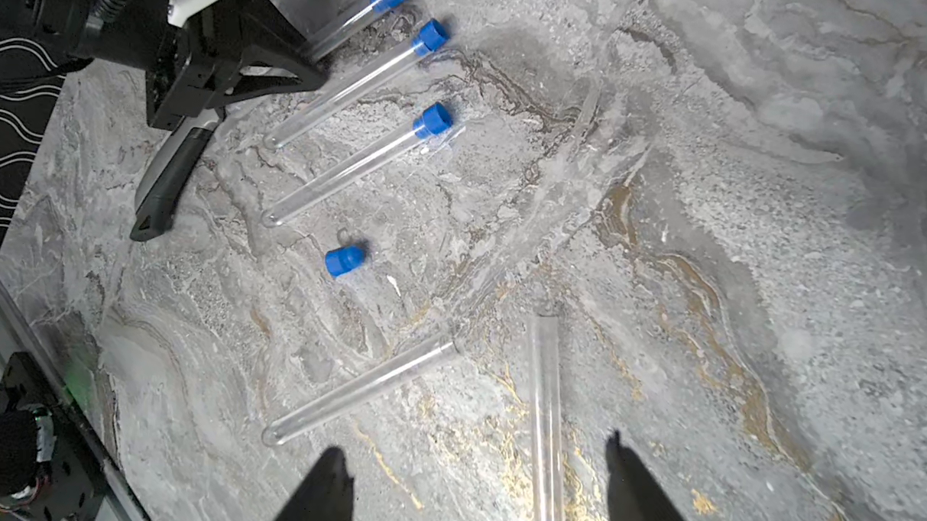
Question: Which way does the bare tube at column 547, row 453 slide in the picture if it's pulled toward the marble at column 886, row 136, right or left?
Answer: right

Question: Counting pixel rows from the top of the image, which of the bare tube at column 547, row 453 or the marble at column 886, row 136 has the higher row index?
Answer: the bare tube

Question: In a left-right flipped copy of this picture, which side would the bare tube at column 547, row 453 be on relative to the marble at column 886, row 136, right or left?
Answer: right

